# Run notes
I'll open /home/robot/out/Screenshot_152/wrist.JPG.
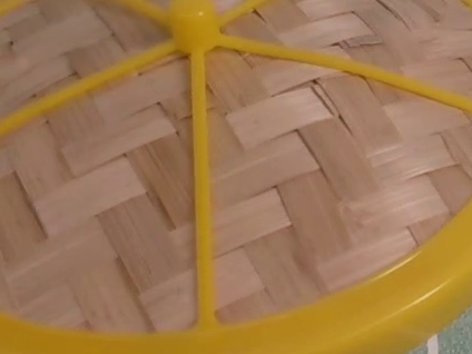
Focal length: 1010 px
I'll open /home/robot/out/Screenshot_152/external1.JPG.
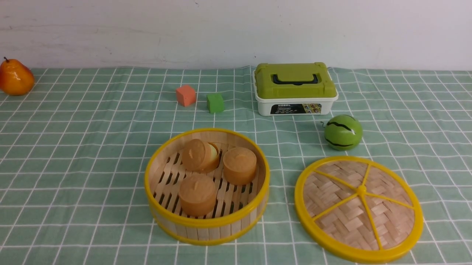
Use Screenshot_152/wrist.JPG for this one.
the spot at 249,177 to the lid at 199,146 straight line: 1.9 cm
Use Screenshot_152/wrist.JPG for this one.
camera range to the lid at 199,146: 29.4 cm
